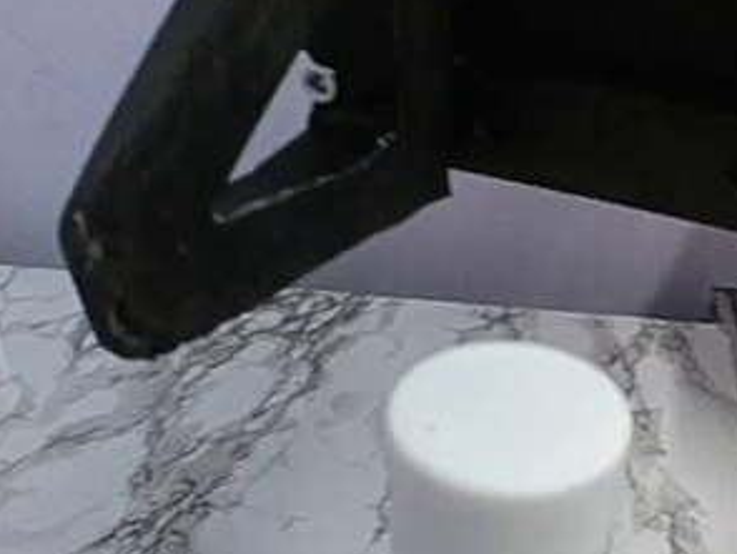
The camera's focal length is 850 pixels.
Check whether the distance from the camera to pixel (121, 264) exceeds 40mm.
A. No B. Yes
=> B. Yes
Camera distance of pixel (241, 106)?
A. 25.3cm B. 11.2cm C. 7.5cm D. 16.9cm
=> C. 7.5cm
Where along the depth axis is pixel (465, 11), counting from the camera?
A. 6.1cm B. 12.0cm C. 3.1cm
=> B. 12.0cm
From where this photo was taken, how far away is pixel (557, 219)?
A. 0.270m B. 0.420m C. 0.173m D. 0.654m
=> D. 0.654m
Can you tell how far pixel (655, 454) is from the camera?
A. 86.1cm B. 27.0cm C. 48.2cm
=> C. 48.2cm
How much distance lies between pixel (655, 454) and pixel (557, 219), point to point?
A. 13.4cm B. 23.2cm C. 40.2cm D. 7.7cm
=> B. 23.2cm
